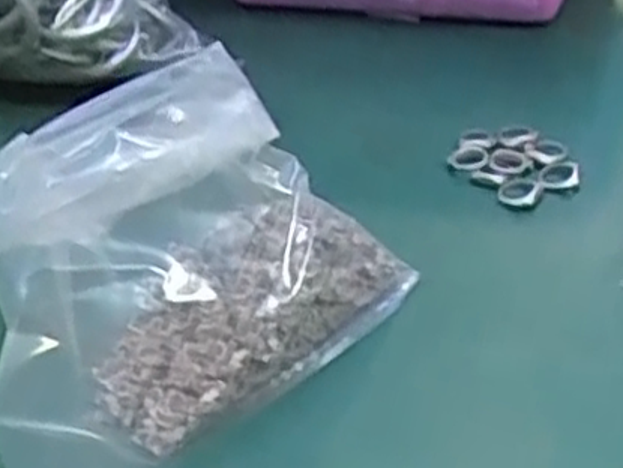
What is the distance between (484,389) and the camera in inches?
17.61

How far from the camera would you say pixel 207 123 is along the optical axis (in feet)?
1.395

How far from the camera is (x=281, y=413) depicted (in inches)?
17.75

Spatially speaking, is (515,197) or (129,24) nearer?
(515,197)

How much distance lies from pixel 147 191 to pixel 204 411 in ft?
0.329

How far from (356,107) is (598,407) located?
0.252 m

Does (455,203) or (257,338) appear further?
(455,203)

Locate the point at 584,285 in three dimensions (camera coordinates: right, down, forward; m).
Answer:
(0.131, 0.025, 0.482)

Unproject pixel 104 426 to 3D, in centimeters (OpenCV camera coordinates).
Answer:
(-9.2, 8.6, 44.9)

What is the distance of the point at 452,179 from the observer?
565 mm

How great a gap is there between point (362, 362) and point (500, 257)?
0.095 m

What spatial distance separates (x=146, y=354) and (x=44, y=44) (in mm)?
271

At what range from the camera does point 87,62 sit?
2.192ft

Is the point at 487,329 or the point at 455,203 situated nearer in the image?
the point at 487,329

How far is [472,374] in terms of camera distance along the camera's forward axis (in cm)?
45.5

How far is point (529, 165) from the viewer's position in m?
0.561

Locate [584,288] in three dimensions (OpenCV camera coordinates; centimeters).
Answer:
(13.0, 2.6, 48.0)

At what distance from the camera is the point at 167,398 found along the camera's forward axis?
44.2cm

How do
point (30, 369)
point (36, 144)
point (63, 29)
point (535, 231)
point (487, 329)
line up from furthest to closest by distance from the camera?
point (63, 29), point (535, 231), point (487, 329), point (30, 369), point (36, 144)

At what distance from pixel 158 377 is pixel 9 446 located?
0.072 metres

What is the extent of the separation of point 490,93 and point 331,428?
0.248 metres

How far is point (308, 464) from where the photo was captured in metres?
0.421

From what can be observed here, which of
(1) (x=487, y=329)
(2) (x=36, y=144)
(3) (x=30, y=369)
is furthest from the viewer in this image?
(1) (x=487, y=329)
